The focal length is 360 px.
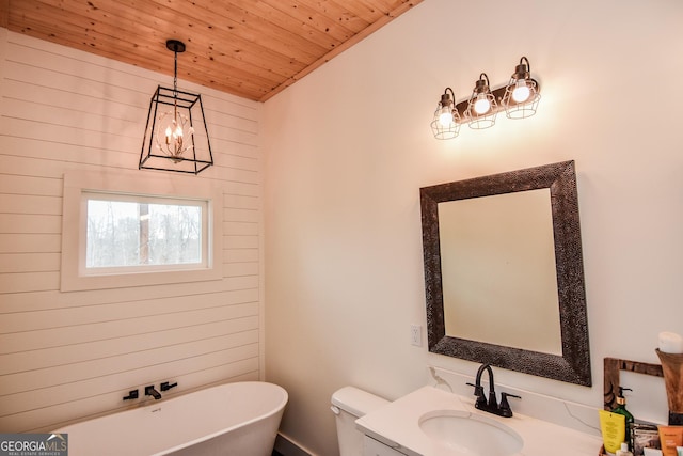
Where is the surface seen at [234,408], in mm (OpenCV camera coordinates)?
(-847, 1424, 2807)

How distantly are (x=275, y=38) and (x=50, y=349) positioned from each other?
2.50 m

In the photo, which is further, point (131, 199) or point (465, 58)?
point (131, 199)

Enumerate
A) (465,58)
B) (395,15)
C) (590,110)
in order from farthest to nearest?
(395,15) → (465,58) → (590,110)

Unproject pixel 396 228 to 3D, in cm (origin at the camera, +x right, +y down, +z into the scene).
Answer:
(33, 0, 213)

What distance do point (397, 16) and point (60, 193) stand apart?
2.46m

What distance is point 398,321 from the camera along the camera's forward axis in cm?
209

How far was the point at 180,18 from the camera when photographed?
2150 mm

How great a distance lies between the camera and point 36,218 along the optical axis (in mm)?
2277

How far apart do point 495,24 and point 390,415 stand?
6.20 feet

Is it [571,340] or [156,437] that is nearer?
[571,340]

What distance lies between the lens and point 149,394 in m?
2.55

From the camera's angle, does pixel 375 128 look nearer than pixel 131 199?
Yes

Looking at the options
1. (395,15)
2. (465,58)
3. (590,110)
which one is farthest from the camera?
(395,15)

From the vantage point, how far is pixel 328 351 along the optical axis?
2578 mm

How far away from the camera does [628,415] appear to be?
122 centimetres

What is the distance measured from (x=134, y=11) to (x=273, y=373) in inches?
111

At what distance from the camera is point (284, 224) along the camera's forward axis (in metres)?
3.05

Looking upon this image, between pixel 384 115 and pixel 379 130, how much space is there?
9cm

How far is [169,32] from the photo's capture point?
2.29m

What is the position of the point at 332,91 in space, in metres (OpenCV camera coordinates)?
(-0.07, -1.00, 2.60)

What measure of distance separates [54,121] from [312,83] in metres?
1.79

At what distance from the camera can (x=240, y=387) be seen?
2871mm
